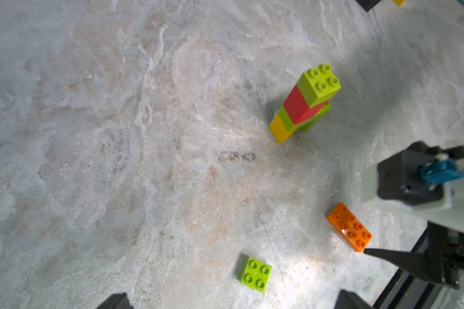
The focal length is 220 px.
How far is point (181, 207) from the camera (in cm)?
29.0
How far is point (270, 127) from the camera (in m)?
0.330
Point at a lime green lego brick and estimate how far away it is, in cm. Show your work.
Pixel: (255, 275)
Opposite edges: (244, 269), (267, 279)
Span in pixels = sqrt((267 - 244)^2 + (279 - 269)^2) = 25 px
True span ≈ 3.3 cm
Depth = focal length * true span / span in pixels = 220 * 3.3 / 25 = 29.0 cm
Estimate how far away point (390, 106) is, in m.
0.385
